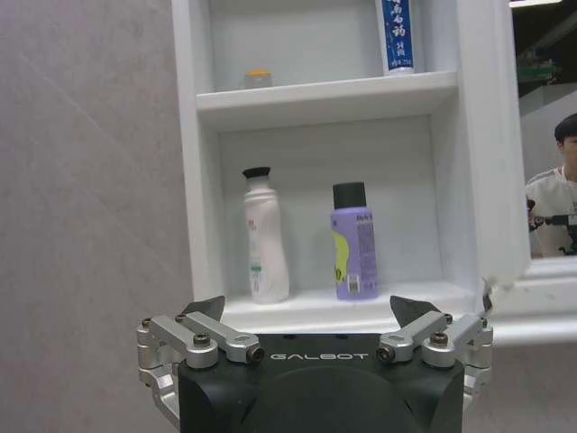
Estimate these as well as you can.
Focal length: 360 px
Question: Tell me the distance from the camera to the spot at (513, 111).
Answer: Roughly 32.6 cm from the viewpoint.

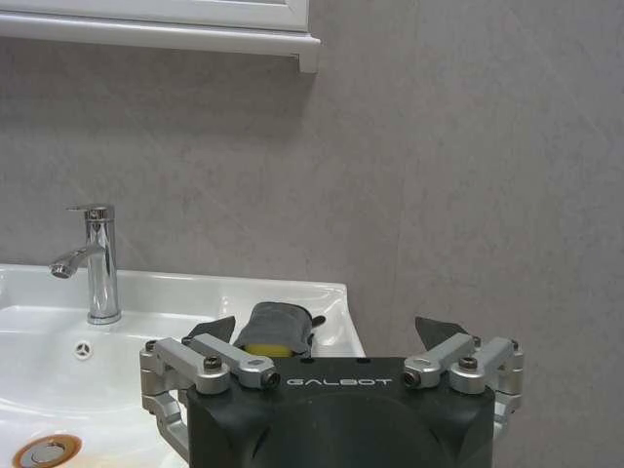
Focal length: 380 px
Question: Tell me the distance from the camera to the spot at (250, 56).
Answer: Roughly 64.2 cm from the viewpoint.

